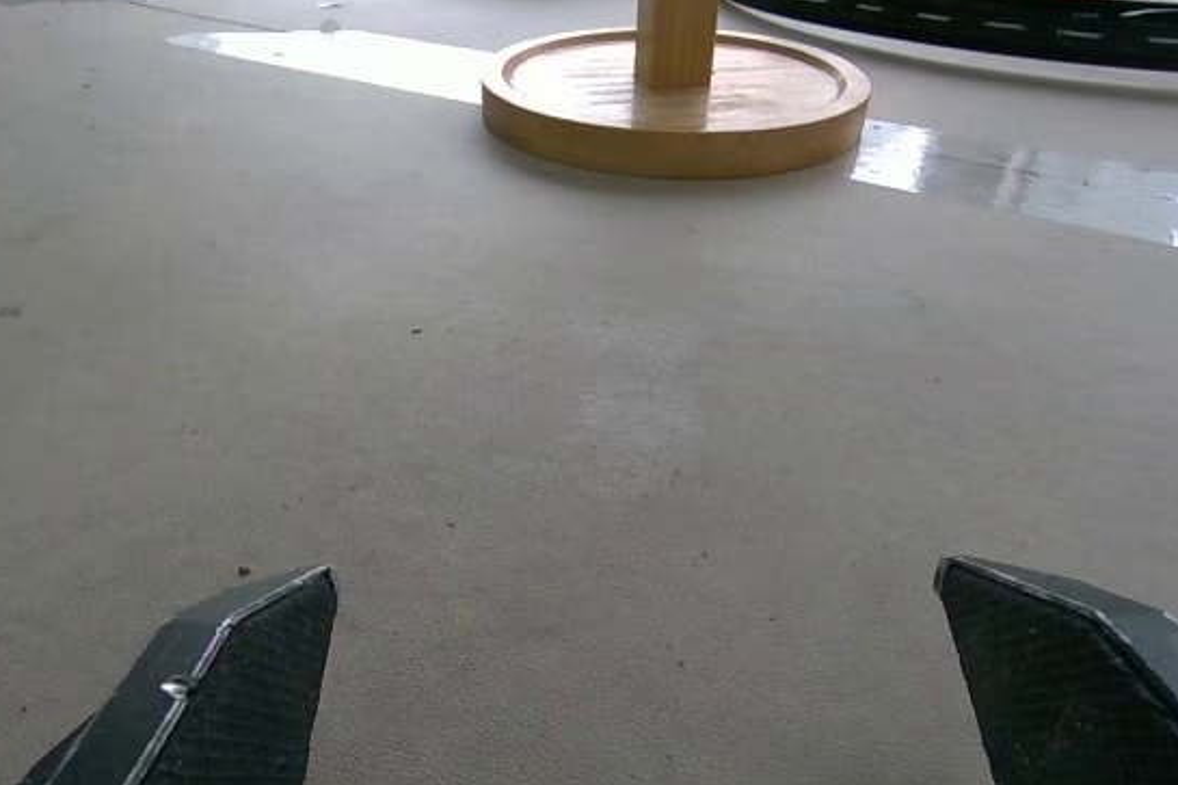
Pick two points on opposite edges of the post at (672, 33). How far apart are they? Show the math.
Real size ≈ 2.4 cm
Edges: (639, 32), (715, 35)
Size in pixels = √((715 - 639)² + (35 - 32)²) = 76 px
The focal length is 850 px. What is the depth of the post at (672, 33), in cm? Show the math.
Distance from the camera = focal length × real size / size in pixels = 850 × 2.4 / 76 = 26.8 cm
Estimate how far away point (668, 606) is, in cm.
12.3
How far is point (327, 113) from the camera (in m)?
0.29
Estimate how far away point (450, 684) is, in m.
0.11
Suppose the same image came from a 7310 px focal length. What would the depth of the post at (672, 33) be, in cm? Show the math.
Distance from the camera = focal length × real size / size in pixels = 7310 × 2.4 / 76 = 230.8 cm
